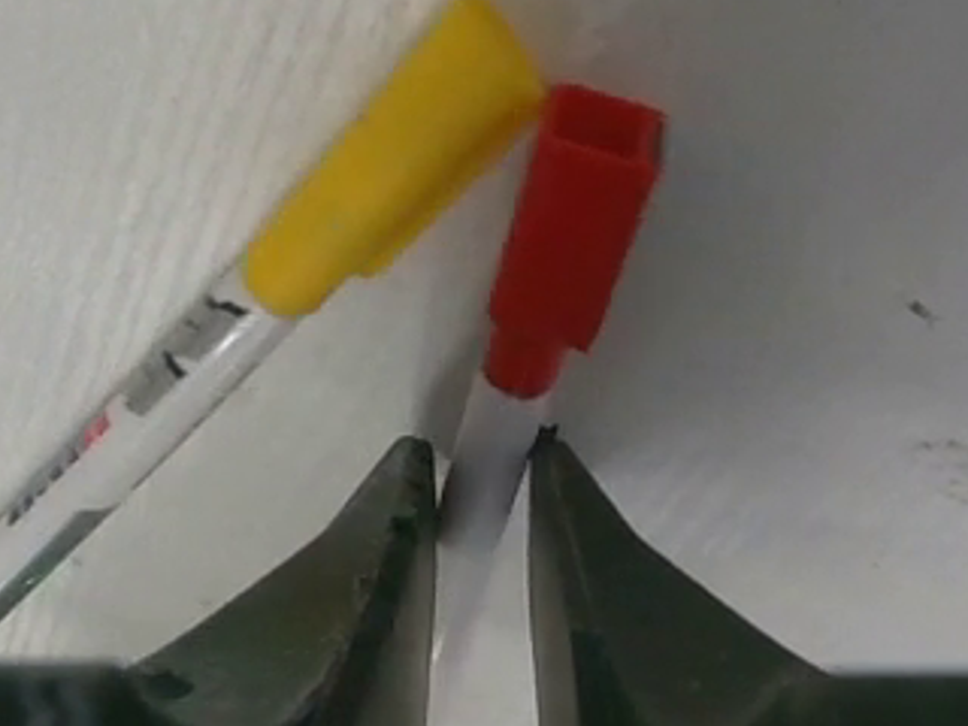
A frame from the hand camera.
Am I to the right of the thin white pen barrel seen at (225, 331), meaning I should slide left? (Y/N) Y
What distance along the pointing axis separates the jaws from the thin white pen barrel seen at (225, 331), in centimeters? Roughly 0.8 centimeters
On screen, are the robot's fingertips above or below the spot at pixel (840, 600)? Above
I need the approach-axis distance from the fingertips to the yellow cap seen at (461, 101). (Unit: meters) Roughly 0.009 meters
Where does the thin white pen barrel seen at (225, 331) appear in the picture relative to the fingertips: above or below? Above
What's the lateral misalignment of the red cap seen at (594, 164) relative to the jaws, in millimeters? Right by 11 millimeters
